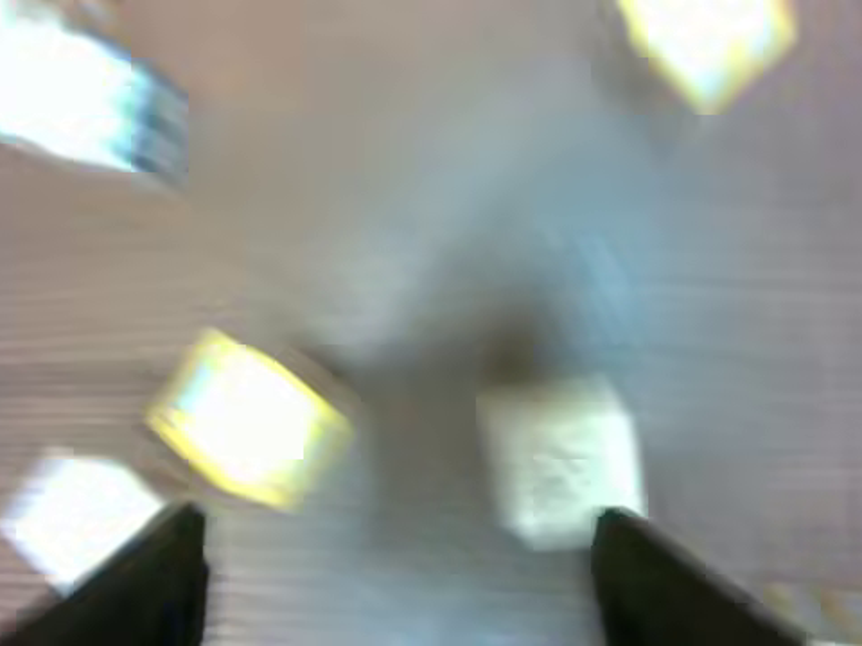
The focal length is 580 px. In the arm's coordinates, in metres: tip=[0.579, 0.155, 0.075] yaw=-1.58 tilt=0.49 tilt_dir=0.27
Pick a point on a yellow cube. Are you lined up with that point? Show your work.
Yellow cube: pixel (248, 417)
Where the gripper would land: (451, 453)
Offset right in the picture ≈ -0.048 m
Offset up in the picture ≈ 0.013 m
Picture right, in the arm's axes = (cos(yaw), sin(yaw)) = (cos(-1.58), sin(-1.58)) = (-0.009, -1.000)
Picture up, in the arm's axes = (-sin(yaw), cos(yaw)) = (1.000, -0.009)
Move = offset right · picture right + offset up · picture up = -0.048 · (-0.009, -1.000) + 0.013 · (1.000, -0.009) = (0.013, 0.048) m
New position = tip + move = (0.579, 0.155) + (0.013, 0.048) = (0.592, 0.203) m
Distance to move = √(0.013² + 0.048²) = 0.050 m
Lined up (within 0.02 m)? 0.050 ≥ 0.02, so no
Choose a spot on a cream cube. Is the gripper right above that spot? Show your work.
Cream cube: pixel (559, 456)
Where the gripper would land: (451, 453)
Offset right in the picture ≈ 0.028 m
Offset up in the picture ≈ 0.005 m
Picture right, in the arm's axes = (cos(yaw), sin(yaw)) = (cos(-1.58), sin(-1.58)) = (-0.009, -1.000)
Picture up, in the arm's axes = (-sin(yaw), cos(yaw)) = (1.000, -0.009)
Move = offset right · picture right + offset up · picture up = 0.028 · (-0.009, -1.000) + 0.005 · (1.000, -0.009) = (0.005, -0.028) m
New position = tip + move = (0.579, 0.155) + (0.005, -0.028) = (0.584, 0.127) m
Distance to move = √(0.005² + (-0.028)²) = 0.028 m
Lined up (within 0.02 m)? 0.028 ≥ 0.02, so no
